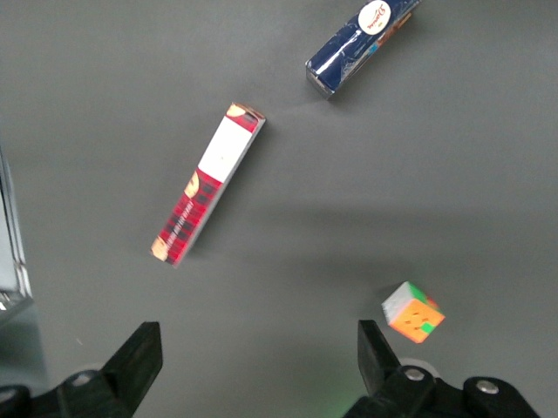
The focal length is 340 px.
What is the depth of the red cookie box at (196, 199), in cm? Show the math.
Real span ≈ 24.6 cm
Opposite edges: (161, 261), (250, 108)
Apparent span = √((250 - 161)² + (261 - 108)²) = 177 px
Distance from the camera = focal length · real span / apparent span = 340 · 24.6 / 177 = 47.3 cm
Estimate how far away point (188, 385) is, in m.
0.634
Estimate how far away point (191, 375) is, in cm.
62.7
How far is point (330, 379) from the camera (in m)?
0.605
